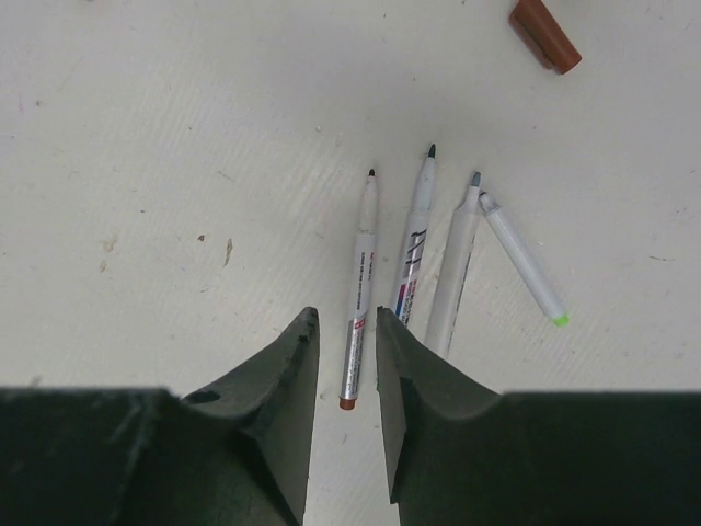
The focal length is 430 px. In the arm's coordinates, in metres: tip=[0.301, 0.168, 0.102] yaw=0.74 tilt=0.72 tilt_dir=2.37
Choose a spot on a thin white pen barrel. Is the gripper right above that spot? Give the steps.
Thin white pen barrel: at (417, 225)
Going straight down, the gripper lands at: (357, 274)
Error right in the picture ≈ 0.031 m
Error up in the picture ≈ 0.028 m
Picture right, in the arm's axes = (cos(yaw), sin(yaw)) = (cos(0.74), sin(0.74)) = (0.738, 0.674)
Picture up, in the arm's axes = (-sin(yaw), cos(yaw)) = (-0.674, 0.738)
Move = error right × picture right + error up × picture up = 0.031 × (0.738, 0.674) + 0.028 × (-0.674, 0.738) = (0.004, 0.042) m
Goal = tip + move = (0.301, 0.168) + (0.004, 0.042) = (0.305, 0.210) m
Length of the move = √(0.004² + 0.042²) = 0.042 m
Lined up (within 0.02 m)? 0.042 ≥ 0.02, so no
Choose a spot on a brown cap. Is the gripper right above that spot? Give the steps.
Brown cap: at (531, 21)
Going straight down, the gripper lands at: (357, 274)
Error right in the picture ≈ 0.081 m
Error up in the picture ≈ 0.123 m
Picture right, in the arm's axes = (cos(yaw), sin(yaw)) = (cos(0.74), sin(0.74)) = (0.738, 0.674)
Picture up, in the arm's axes = (-sin(yaw), cos(yaw)) = (-0.674, 0.738)
Move = error right × picture right + error up × picture up = 0.081 × (0.738, 0.674) + 0.123 × (-0.674, 0.738) = (-0.023, 0.145) m
Goal = tip + move = (0.301, 0.168) + (-0.023, 0.145) = (0.278, 0.313) m
Length of the move = √((-0.023)² + 0.145²) = 0.147 m
Lined up (within 0.02 m)? 0.147 ≥ 0.02, so no
